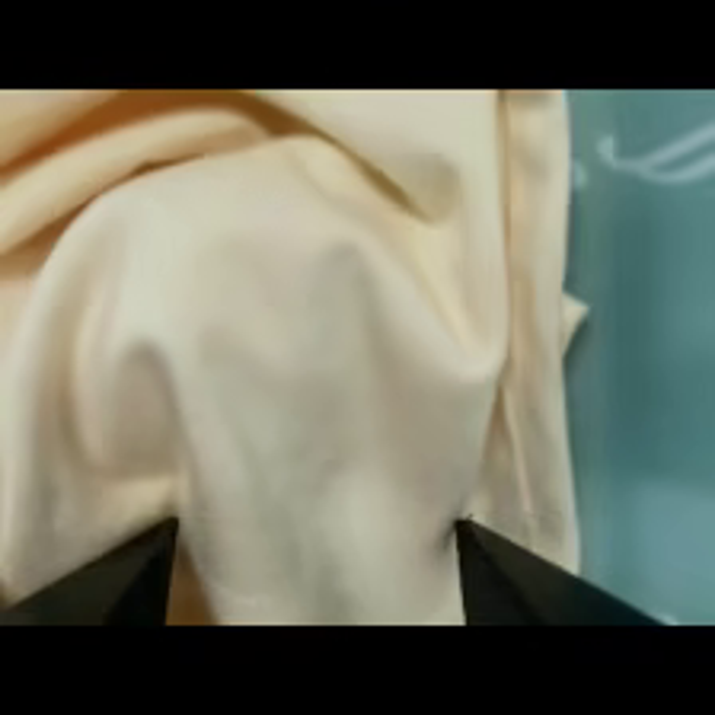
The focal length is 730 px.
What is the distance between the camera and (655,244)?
0.137 meters

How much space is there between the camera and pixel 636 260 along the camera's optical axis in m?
0.140

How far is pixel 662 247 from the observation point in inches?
5.36

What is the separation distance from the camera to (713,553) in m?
0.153

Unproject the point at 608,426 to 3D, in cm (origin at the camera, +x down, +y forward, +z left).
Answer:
(0.6, 15.8, -6.4)

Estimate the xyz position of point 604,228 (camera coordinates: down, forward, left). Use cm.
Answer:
(-3.3, 14.2, -5.7)

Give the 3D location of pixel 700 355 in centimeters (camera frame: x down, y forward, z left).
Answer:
(-0.8, 13.9, -7.4)

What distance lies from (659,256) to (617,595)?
8.1 cm

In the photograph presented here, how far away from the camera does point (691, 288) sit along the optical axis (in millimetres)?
136

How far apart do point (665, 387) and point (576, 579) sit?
4.4 cm

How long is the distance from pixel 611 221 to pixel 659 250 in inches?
0.41

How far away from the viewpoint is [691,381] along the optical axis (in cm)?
14.2

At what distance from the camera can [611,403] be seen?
6.12 inches

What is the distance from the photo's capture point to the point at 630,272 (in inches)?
5.59

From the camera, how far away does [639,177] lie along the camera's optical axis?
0.439 ft
